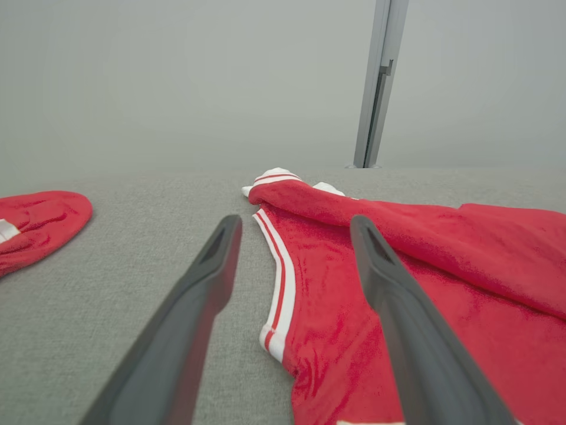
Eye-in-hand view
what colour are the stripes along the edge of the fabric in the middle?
they're white.

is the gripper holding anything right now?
no, its fingers are open with nothing gripped between them.

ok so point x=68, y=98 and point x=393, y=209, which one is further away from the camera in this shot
Point x=68, y=98, it's more distant.

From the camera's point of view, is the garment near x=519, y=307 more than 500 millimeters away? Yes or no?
No.

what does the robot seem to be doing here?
probably handling or folding clothes

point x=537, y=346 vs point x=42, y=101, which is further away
Looks like point x=42, y=101.

